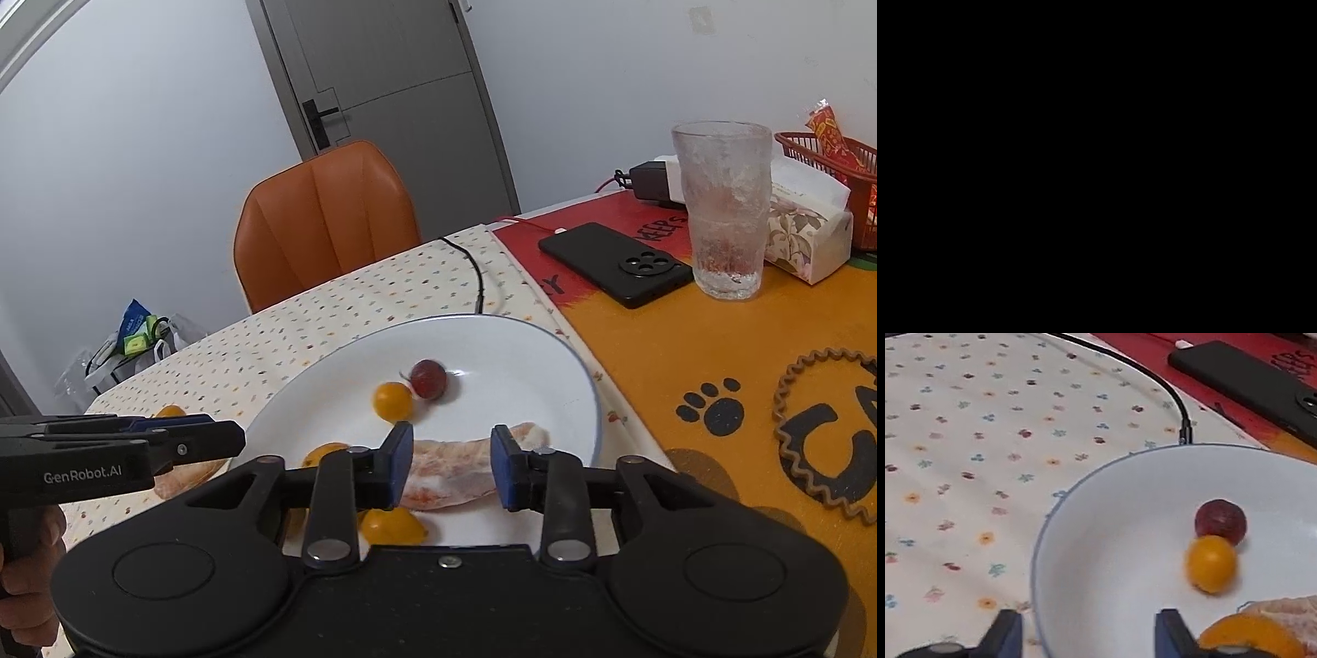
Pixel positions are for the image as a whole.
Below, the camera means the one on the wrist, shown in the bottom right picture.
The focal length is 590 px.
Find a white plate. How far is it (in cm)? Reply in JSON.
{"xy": [1099, 533], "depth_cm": 26.4}
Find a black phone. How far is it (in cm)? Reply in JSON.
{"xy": [1264, 393], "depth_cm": 44.9}
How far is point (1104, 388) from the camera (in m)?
0.434
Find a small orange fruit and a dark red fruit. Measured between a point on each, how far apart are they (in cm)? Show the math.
Small orange fruit: pixel (1211, 564), depth ≈ 26.0 cm
Dark red fruit: pixel (1219, 521), depth ≈ 27.7 cm
Difference across the image ≈ 2.0 cm
Depth difference = 27.7 - 26.0 = 1.7 cm
Straight-line distance = √(difference across the image² + depth difference²) = √(2.0² + 1.7²) = 2.6 cm
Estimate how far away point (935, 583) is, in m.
0.256
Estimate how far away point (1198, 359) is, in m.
0.482
